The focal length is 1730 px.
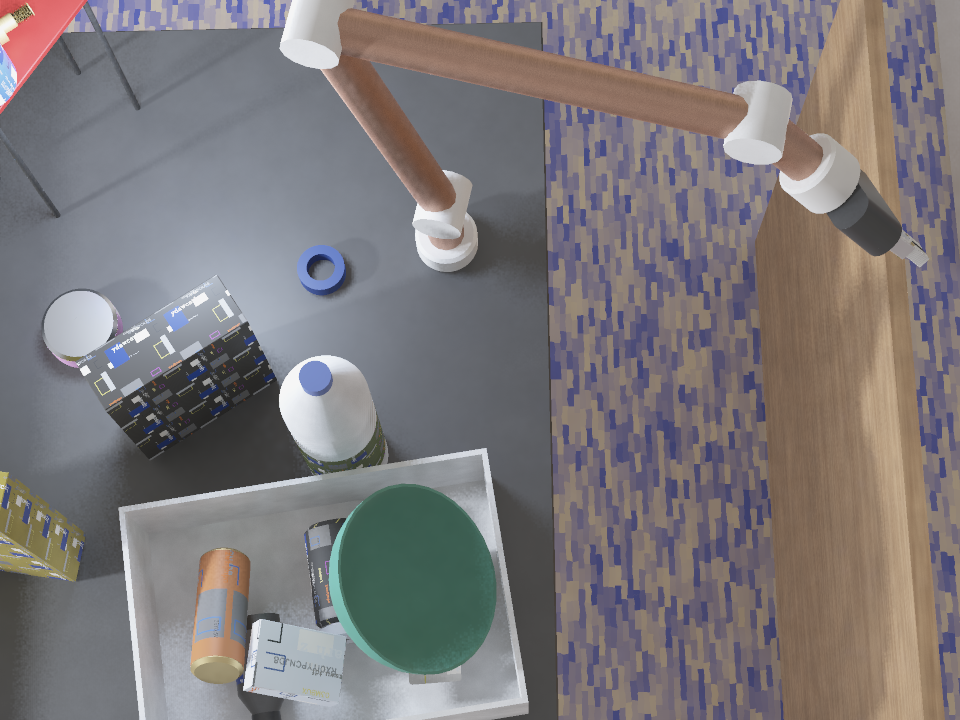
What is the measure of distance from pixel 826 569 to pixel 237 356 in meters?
0.838

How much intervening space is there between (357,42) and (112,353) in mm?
433

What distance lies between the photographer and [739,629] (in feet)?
8.538

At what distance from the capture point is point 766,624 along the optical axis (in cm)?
260.4

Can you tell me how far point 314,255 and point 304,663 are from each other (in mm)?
471

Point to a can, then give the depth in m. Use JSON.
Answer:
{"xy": [221, 616], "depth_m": 1.737}

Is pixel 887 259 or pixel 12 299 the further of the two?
pixel 12 299

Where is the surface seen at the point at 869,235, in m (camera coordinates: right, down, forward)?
(0.358, -0.115, 1.589)

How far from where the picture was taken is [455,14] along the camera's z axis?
2914 millimetres

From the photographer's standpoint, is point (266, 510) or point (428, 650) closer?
point (428, 650)

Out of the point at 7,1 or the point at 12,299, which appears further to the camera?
the point at 12,299

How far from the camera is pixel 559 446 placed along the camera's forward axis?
105.98 inches

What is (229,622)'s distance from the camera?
5.696ft

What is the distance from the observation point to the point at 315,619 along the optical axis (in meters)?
1.798

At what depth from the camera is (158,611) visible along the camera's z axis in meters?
1.846

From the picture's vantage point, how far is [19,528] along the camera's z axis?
1648 millimetres

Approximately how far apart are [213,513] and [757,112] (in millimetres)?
715

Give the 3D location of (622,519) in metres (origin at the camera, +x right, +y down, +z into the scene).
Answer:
(0.219, 0.245, 2.656)
